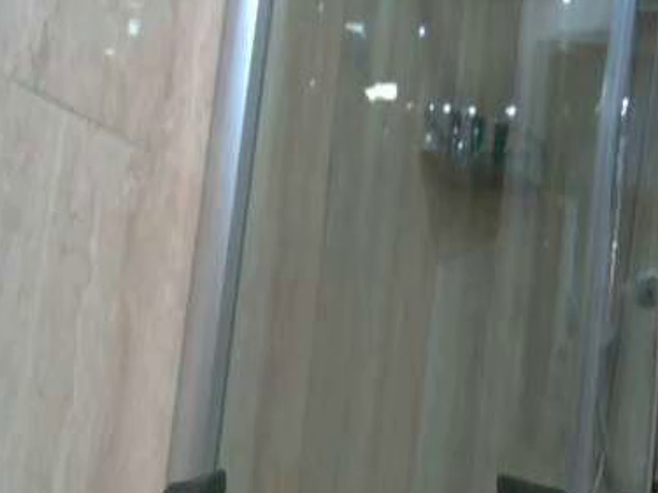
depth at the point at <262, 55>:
0.605 metres.
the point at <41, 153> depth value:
0.427 metres.
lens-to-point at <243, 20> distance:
0.600 metres.
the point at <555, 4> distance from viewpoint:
0.534 metres.
